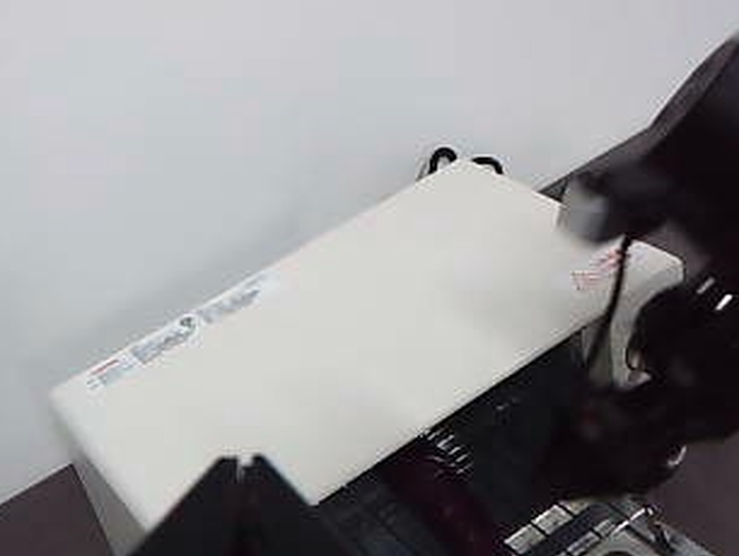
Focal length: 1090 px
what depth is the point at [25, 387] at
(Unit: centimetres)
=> The camera is 88.7 centimetres from the point at [25, 387].
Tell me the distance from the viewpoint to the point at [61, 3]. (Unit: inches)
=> The point at [61, 3] sits about 30.1 inches away.
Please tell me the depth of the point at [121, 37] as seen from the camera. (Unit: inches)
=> Looks like 31.6 inches.
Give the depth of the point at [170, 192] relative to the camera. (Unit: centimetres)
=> Around 89.0 centimetres.
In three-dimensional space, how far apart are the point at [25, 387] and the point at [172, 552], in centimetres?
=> 83.3 centimetres
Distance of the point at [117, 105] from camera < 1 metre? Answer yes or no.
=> yes
